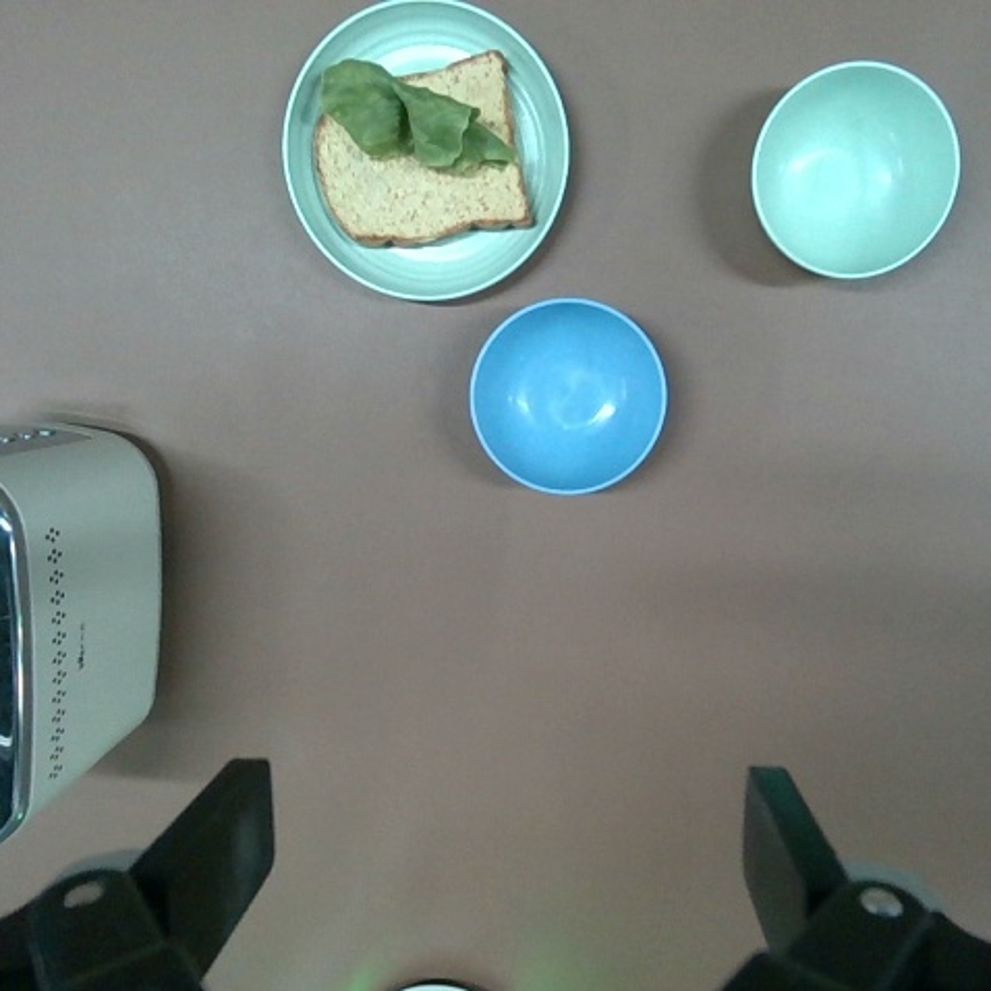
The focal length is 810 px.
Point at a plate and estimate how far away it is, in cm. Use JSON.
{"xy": [409, 36], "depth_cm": 55.2}
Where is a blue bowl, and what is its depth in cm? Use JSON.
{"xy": [569, 392], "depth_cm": 59.6}
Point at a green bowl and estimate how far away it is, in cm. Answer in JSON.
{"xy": [855, 164], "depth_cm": 56.2}
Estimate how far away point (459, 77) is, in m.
0.545
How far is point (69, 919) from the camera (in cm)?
10.0
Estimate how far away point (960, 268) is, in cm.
58.3
